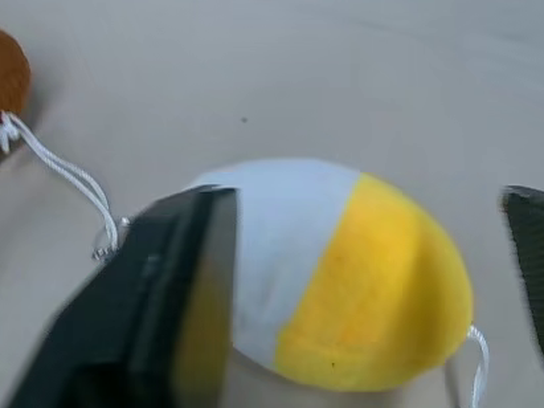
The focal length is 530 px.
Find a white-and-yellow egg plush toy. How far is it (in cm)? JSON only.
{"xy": [331, 284], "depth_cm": 12.8}
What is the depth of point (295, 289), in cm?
13.0
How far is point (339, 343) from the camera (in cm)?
12.6
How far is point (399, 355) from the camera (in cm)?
12.8
